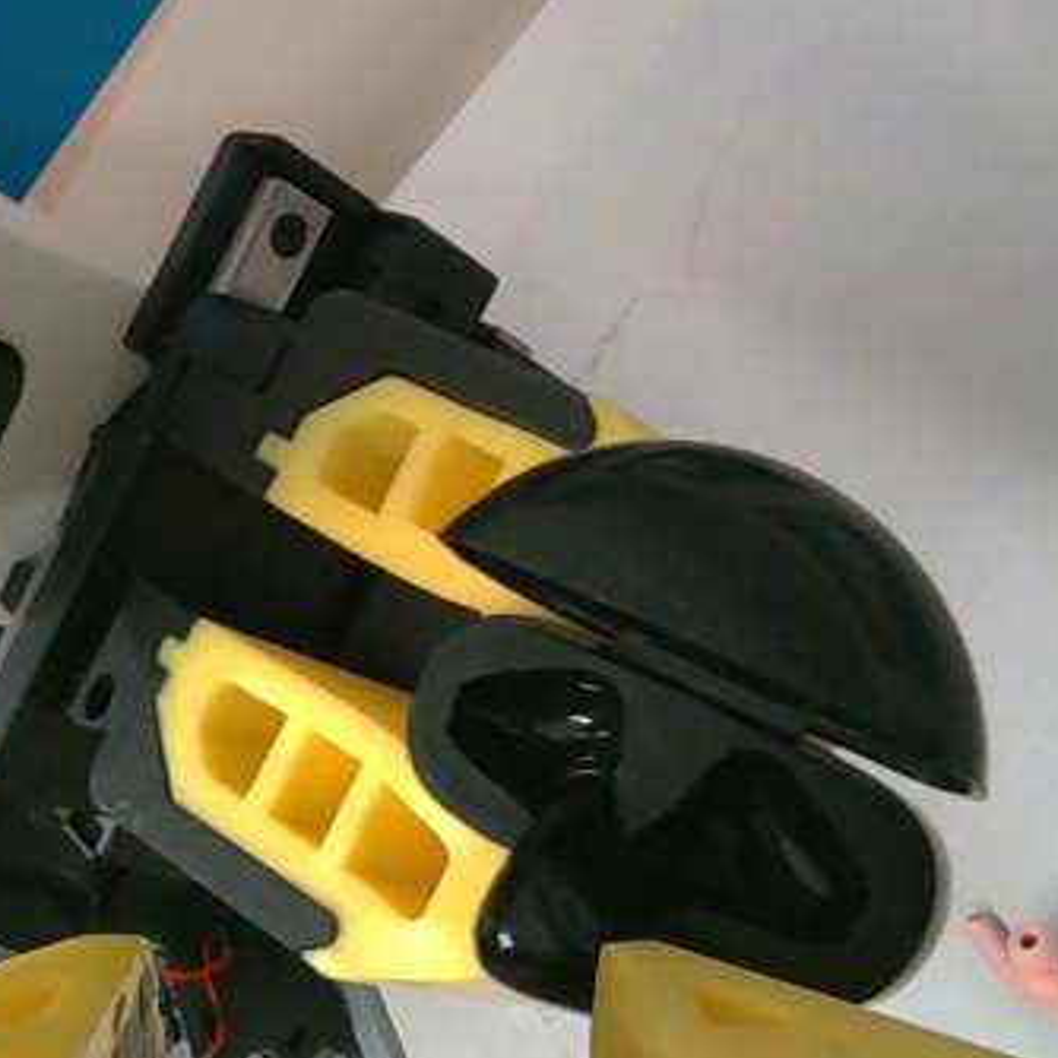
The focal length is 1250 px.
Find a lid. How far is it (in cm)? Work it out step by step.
Location: (714, 552)
Endpoints: (531, 473), (977, 687)
Size in pixels = sqrt((977 - 531)^2 + (687 - 473)^2) = 495 px
Real size ≈ 4.3 cm
Distance from the camera = focal length * real size / size in pixels = 1250 * 4.3 / 495 = 10.9 cm
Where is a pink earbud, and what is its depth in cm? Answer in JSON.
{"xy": [1037, 961], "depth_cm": 28.0}
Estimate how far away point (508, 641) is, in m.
0.119
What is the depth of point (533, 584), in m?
0.117
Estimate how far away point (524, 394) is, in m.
0.141
